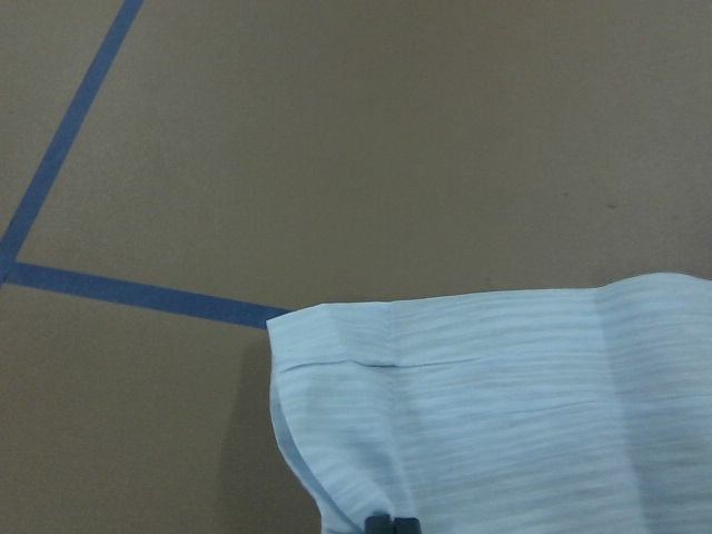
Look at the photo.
Which is closer to the camera if you compare the point at [83, 475] and the point at [368, 38]?
The point at [83, 475].
Which is closer to the camera if you compare the point at [583, 101] and the point at [405, 382]?
The point at [405, 382].
Which is closer to the camera if you compare the point at [648, 17] and the point at [565, 452]?
The point at [565, 452].
Depth reading at the point at [471, 401]? Roughly is fine. Write numbers in words.
Twenty centimetres.
Compute the norm of the vector from the point at [648, 17] to the point at [405, 382]. Roughly is fine. Write numbers in words.
Twenty-five centimetres.
